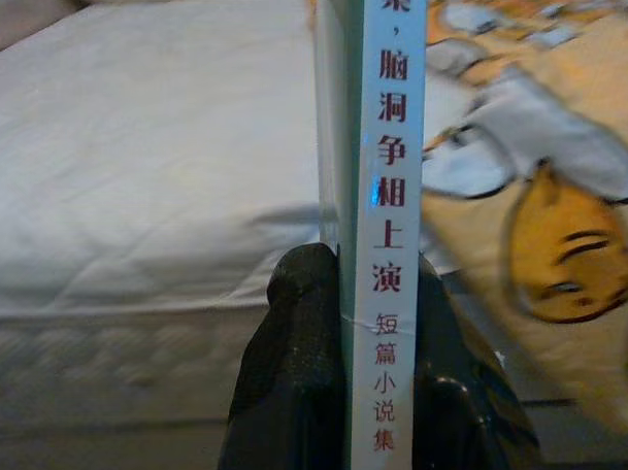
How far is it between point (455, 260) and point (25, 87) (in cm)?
85.1

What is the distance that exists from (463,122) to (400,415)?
1.508 feet

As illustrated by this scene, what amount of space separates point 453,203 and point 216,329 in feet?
0.979

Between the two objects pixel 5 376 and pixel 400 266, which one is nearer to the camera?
pixel 400 266

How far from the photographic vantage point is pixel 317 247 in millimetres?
86

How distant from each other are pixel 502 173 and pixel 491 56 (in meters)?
0.256

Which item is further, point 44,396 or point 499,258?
point 44,396

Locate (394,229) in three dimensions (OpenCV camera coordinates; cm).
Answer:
(1.2, -0.1, 6.1)

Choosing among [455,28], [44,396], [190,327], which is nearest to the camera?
[190,327]

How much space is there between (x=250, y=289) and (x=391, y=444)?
1.357 ft

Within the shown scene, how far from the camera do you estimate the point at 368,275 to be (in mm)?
61

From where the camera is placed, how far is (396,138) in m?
0.062

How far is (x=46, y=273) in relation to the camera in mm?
473

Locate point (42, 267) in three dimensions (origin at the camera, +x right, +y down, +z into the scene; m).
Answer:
(-0.302, 0.036, 0.473)

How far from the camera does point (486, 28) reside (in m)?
0.653

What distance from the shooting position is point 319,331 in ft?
0.212

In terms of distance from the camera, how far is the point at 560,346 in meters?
0.418

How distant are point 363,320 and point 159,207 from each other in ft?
1.516

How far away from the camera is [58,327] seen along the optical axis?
1.619 ft

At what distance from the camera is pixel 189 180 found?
1.679 ft

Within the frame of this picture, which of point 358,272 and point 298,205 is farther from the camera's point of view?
point 298,205

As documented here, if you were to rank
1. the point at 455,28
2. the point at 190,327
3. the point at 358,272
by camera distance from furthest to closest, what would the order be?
1. the point at 455,28
2. the point at 190,327
3. the point at 358,272

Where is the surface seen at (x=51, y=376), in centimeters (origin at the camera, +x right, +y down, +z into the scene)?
(-33.4, 18.0, 53.9)
